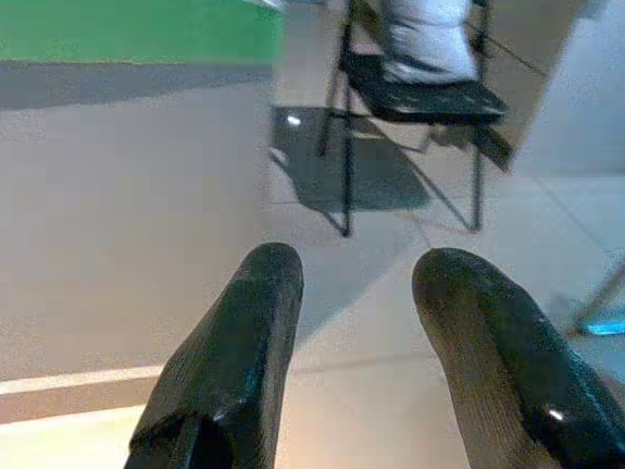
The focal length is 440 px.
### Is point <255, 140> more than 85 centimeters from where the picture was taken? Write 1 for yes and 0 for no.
0

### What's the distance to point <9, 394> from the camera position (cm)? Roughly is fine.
Maybe 70 centimeters.

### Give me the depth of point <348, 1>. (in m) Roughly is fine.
Somewhere near 1.04 meters.

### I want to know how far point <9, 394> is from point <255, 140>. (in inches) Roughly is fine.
Looks like 23 inches.

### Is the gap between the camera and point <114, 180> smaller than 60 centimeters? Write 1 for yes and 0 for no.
1

